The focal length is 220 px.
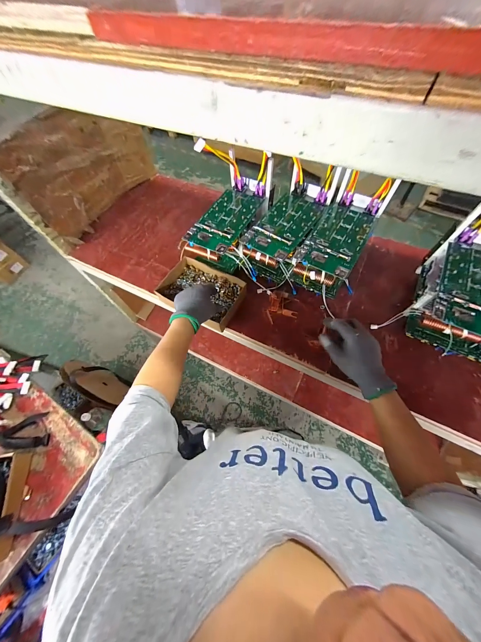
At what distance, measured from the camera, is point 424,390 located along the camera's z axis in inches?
19.14

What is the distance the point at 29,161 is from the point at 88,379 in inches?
37.65

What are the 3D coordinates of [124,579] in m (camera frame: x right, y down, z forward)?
(-0.080, 0.178, 0.153)

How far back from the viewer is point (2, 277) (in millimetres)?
1903

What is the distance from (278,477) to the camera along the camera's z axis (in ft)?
0.82

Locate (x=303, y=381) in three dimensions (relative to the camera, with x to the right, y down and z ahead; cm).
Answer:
(28.0, 27.0, 98.5)

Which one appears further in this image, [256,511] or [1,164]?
[1,164]

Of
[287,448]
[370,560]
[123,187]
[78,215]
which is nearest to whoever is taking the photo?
[370,560]

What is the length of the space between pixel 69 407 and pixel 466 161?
4.815 feet

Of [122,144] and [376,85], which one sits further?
[122,144]

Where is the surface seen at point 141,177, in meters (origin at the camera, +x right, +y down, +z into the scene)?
(-0.401, -0.577, 0.894)

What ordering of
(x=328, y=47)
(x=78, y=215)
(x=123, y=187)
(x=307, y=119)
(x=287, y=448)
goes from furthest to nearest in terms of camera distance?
(x=123, y=187) → (x=78, y=215) → (x=287, y=448) → (x=307, y=119) → (x=328, y=47)

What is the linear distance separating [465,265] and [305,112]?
0.55m

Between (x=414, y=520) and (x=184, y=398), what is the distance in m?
1.33

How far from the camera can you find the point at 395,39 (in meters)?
0.11

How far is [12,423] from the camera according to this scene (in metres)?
0.65

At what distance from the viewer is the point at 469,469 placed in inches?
26.87

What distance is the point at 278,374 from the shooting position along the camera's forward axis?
1008 millimetres

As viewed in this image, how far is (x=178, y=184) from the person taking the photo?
88.9 cm

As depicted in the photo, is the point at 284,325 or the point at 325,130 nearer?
the point at 325,130

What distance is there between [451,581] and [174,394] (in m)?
0.37

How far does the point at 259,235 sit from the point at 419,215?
2.37 metres

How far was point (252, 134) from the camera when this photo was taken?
0.18 m
